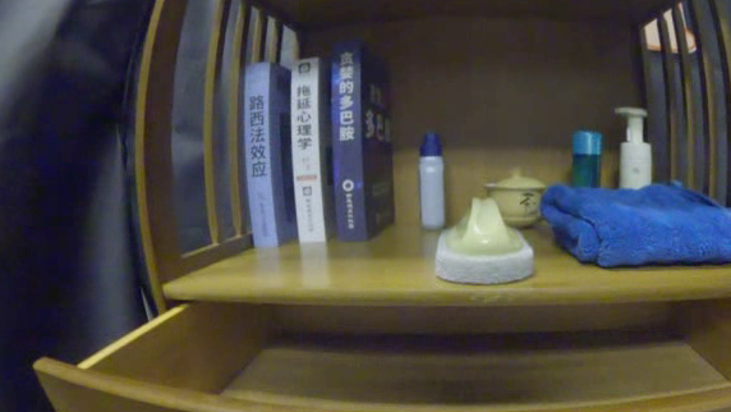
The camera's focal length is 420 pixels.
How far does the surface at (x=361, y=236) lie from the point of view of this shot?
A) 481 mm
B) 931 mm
A
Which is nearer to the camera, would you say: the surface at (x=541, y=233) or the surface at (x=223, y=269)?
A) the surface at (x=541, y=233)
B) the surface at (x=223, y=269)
B
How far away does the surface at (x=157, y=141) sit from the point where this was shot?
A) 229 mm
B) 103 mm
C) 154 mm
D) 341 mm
D
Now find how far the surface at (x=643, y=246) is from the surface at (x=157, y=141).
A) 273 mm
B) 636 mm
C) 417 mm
C
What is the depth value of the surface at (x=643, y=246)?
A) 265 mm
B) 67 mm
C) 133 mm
A
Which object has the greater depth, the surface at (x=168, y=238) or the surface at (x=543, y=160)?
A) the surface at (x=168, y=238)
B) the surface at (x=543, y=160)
B
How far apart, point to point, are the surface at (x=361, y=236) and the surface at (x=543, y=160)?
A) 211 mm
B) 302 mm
B
